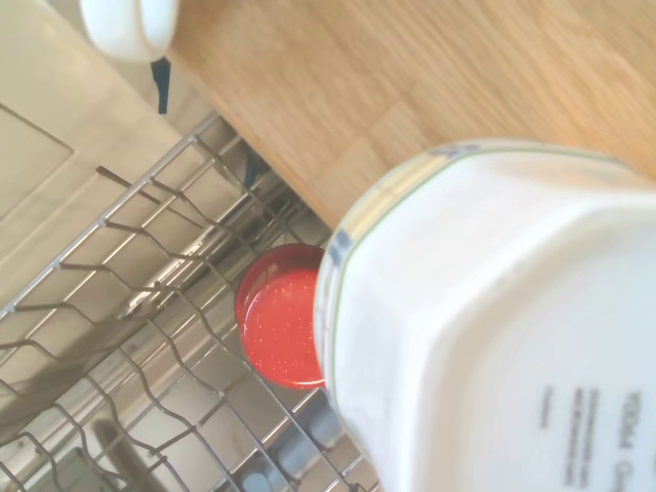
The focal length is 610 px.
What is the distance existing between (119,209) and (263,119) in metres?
0.161

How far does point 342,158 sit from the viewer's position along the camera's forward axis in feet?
0.620

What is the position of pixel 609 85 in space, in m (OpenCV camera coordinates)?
(0.084, -0.051, 0.191)

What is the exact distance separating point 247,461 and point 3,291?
9.00 inches

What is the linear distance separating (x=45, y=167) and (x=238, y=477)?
257 mm

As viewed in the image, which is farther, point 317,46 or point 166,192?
point 166,192

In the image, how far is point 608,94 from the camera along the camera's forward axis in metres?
0.191

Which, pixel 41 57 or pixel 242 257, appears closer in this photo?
pixel 41 57

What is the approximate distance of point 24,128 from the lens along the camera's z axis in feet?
1.145

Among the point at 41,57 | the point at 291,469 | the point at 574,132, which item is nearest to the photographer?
the point at 574,132

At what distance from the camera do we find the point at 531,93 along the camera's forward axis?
19.1cm

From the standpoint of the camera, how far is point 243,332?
14.86 inches

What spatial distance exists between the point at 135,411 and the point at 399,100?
0.378 metres

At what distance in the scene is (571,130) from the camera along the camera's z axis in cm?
19.0

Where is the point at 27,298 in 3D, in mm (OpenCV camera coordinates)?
(-173, 28, 347)

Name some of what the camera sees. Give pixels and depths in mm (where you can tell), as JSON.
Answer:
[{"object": "wooden counter", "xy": [410, 83], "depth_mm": 191}, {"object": "white mug", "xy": [492, 328]}, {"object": "wire rack", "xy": [132, 308]}, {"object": "red cup", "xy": [279, 328], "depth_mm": 377}]

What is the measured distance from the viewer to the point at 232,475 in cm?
46.1

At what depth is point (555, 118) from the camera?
0.624ft
